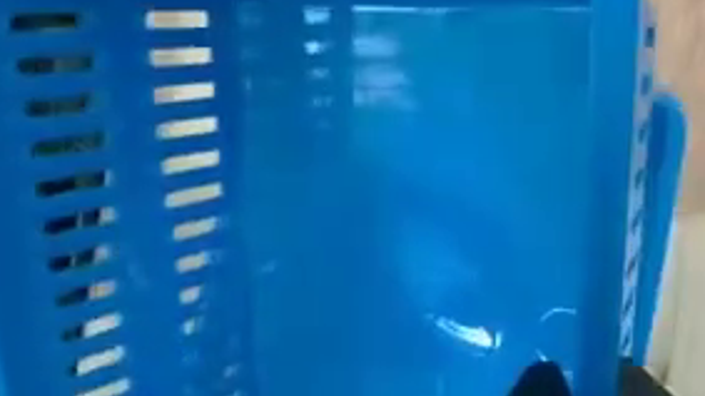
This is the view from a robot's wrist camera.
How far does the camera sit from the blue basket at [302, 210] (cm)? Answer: 16.9 centimeters
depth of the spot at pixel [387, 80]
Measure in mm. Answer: 160 millimeters
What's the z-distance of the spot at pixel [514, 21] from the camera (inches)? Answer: 5.9 inches
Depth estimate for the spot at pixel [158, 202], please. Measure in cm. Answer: 16.1 centimeters
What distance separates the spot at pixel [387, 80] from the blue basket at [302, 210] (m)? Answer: 0.032 meters
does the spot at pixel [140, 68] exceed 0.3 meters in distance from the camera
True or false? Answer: false
